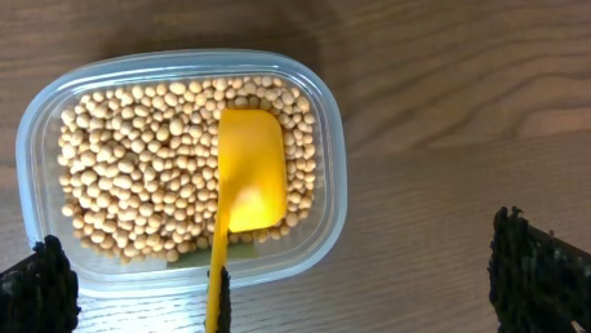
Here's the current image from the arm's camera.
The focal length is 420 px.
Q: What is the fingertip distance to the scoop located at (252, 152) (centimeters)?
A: about 11.7 centimeters
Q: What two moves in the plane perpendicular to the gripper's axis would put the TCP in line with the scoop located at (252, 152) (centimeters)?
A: 0.8 centimeters to the left, 3.3 centimeters down
